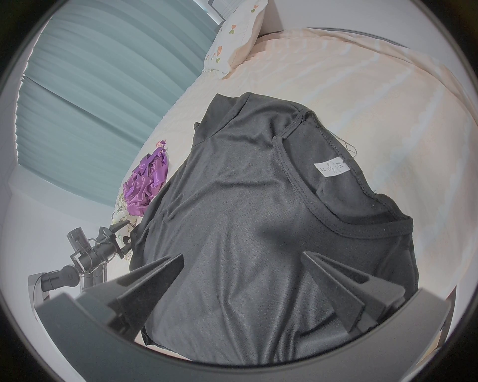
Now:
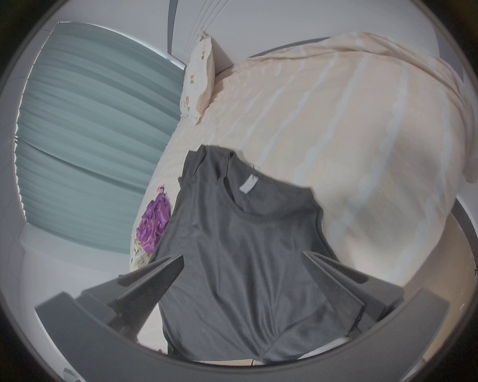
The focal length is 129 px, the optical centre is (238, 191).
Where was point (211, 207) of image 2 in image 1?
[230, 177]
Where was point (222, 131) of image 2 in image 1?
[262, 88]
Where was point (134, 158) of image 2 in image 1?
[140, 107]
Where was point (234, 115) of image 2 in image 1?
[281, 75]
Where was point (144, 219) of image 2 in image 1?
[135, 174]
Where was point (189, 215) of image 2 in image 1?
[192, 181]
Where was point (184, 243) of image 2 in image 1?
[178, 215]
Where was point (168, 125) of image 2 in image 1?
[186, 80]
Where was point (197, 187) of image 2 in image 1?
[212, 147]
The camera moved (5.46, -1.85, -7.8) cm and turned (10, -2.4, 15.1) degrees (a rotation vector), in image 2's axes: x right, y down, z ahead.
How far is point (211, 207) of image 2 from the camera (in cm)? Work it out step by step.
Match in image 1: (230, 177)
Lens distortion: small
Without the rotation = (230, 177) rotated by (-10, 2.4, -15.1) degrees = (235, 201)
Parallax in x = 235 - 211 = 24 px
Pixels from centre = 235 - 238 = -3 px
Depth = (focal length × move right - pixels from centre × move ahead) / parallax = (129 × 5.46 - (-3) × (-7.8)) / 24 = (704.34 - 23.4) / 24 = 680.94 / 24 = 28.4 cm
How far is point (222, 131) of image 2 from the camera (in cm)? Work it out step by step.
Match in image 1: (262, 88)
Lens distortion: too large to triangulate
Depth by eye ≈ 35.7 cm
